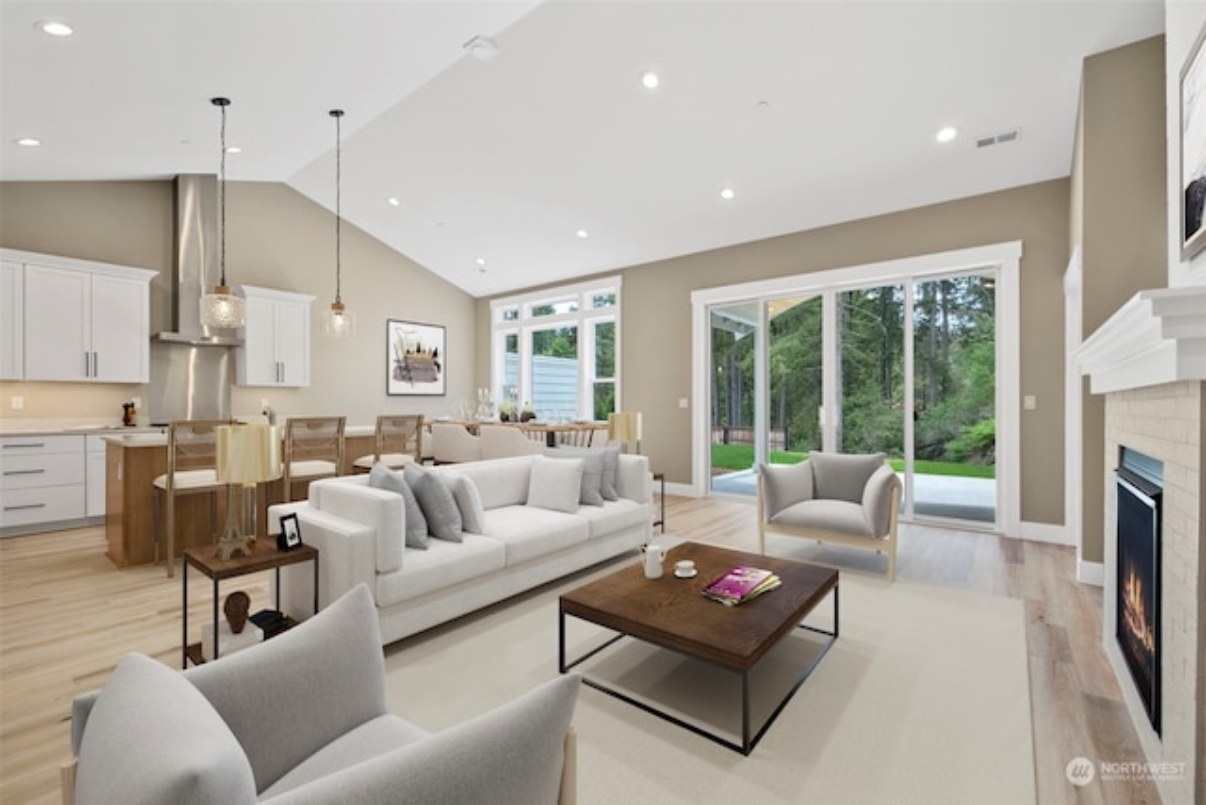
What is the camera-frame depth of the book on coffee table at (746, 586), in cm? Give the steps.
Opposite edges: (709, 599), (771, 571)
Actual size parallel to the image plane ≈ 30.9 cm
Apparent size = √((771 - 709)² + (599 - 571)²) = 68 px
Focal length ≈ 560 px
Depth = focal length × actual size / apparent size = 560 × 30.9 / 68 = 254.5 cm
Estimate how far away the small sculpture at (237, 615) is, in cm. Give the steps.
Opposite edges: (239, 590), (233, 634)
Actual size parallel to the image plane ≈ 19.4 cm
Apparent size = √((239 - 233)² + (634 - 590)²) = 44 px
Depth = focal length × actual size / apparent size = 560 × 19.4 / 44 = 246.9 cm
